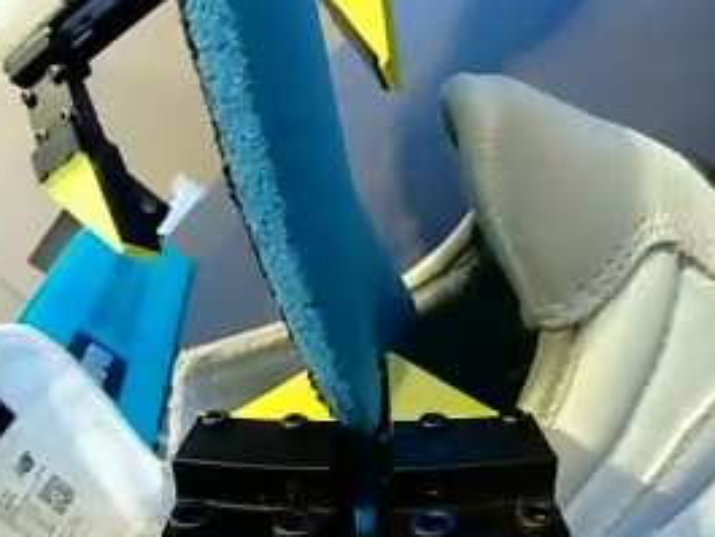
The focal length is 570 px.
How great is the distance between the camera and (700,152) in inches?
7.59

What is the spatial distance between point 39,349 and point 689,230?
0.154 metres

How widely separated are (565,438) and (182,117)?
2.518m

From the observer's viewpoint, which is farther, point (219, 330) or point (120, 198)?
point (219, 330)

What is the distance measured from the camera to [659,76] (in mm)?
233

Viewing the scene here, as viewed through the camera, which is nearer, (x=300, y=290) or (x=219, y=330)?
(x=300, y=290)

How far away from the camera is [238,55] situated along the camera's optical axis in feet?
0.205

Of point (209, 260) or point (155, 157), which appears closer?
point (209, 260)

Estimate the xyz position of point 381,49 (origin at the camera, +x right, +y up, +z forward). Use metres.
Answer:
(0.006, 0.056, 0.140)

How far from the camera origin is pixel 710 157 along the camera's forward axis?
186 millimetres

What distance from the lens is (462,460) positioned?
0.257 ft

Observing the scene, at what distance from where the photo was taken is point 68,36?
175 mm

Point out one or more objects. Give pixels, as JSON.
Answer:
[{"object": "upright insole", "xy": [252, 20]}]

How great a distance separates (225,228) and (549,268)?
25.22 inches

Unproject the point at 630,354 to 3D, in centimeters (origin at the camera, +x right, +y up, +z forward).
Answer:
(3.9, -1.4, 7.6)

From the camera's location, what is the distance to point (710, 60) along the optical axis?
0.209 metres

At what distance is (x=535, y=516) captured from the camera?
0.074 metres

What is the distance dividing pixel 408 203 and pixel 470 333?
0.238 m
